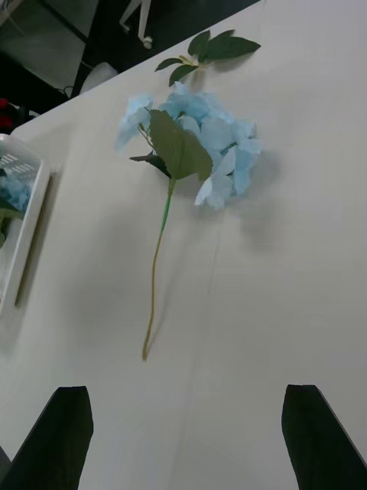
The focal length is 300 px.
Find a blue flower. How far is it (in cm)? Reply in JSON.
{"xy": [137, 111], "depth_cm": 30.4}
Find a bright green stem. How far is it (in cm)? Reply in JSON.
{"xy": [172, 182], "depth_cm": 34.0}
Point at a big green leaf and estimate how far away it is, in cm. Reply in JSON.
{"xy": [221, 47], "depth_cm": 39.6}
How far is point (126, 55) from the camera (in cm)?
209.6
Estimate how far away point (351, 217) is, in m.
0.252
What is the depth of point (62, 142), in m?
0.672
